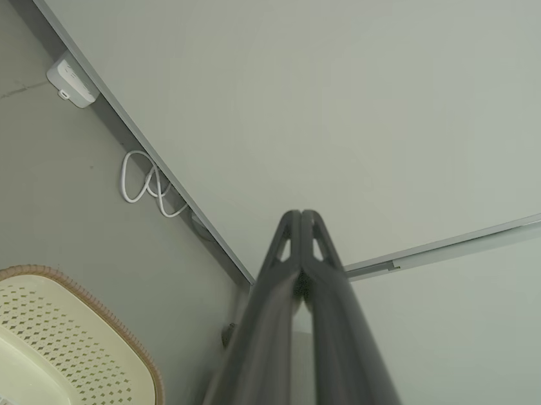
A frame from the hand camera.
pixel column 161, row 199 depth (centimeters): 84.8
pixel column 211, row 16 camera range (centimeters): 58.6
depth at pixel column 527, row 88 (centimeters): 56.5
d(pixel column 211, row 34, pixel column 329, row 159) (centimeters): 35.2
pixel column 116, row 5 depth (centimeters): 59.9
